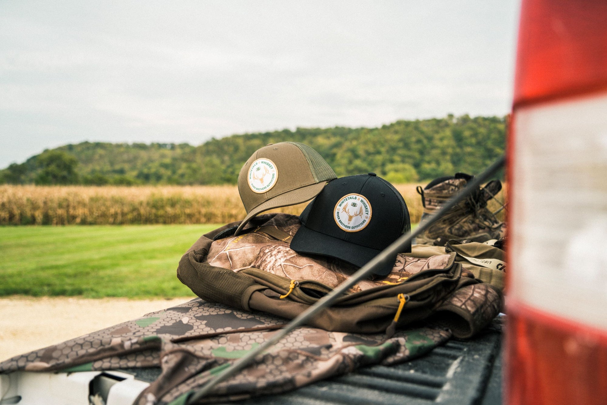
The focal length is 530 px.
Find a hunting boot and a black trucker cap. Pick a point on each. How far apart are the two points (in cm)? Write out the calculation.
Hunting boot: pixel (460, 214), depth ≈ 134.9 cm
Black trucker cap: pixel (354, 221), depth ≈ 81.8 cm
Offset across the image ≈ 32.3 cm
Depth offset = 134.9 - 81.8 = 53.1 cm
Straight-line distance = √(offset across the image² + depth offset²) = √(32.3² + 53.1²) = 62.2 cm
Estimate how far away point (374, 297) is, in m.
0.68
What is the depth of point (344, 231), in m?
0.82
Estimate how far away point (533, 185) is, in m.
0.36
